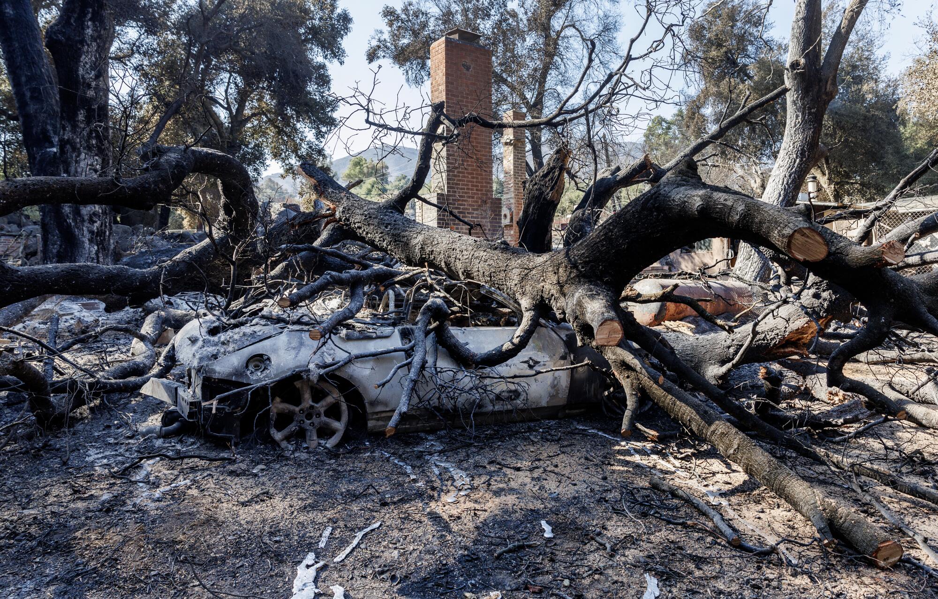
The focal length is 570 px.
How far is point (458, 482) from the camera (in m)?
4.121
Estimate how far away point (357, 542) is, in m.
3.229
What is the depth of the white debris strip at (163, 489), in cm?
379.7
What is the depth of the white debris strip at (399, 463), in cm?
438.7
